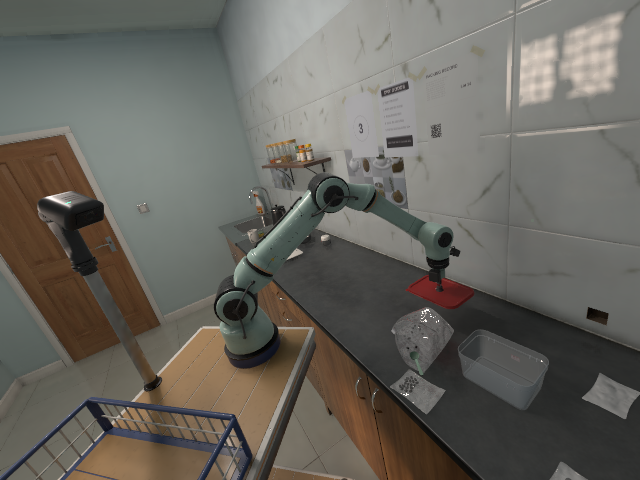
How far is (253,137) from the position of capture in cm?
287.1

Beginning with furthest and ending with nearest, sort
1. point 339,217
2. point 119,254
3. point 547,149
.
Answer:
point 119,254 > point 339,217 > point 547,149

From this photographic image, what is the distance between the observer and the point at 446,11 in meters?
0.876

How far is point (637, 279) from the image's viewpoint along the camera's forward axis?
0.711 metres

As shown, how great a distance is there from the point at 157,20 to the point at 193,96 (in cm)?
59.9

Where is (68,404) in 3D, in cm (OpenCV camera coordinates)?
(-200.5, 131.2, 222.7)

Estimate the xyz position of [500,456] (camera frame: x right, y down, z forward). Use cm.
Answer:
(39.1, 46.9, 60.6)

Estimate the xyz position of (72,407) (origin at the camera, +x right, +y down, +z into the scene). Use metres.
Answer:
(-1.938, 1.312, 2.187)

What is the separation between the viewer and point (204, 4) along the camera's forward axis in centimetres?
225.4

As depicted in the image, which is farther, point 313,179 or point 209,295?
point 209,295

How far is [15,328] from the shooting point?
2.458m

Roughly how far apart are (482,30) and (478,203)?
52.6 centimetres

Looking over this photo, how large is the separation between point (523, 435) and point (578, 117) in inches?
30.53

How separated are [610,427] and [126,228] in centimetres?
330.3

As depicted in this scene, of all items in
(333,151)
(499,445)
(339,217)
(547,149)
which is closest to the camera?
(499,445)

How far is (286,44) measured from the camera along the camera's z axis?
174.4 centimetres

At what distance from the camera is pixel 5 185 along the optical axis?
2.244 meters

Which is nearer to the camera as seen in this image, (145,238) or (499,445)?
(499,445)

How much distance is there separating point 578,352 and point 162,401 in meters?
1.179

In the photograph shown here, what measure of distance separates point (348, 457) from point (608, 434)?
1.195 meters

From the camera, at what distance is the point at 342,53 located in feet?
4.383

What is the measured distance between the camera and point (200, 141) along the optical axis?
9.343ft

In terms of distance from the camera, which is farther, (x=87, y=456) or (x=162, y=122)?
(x=162, y=122)
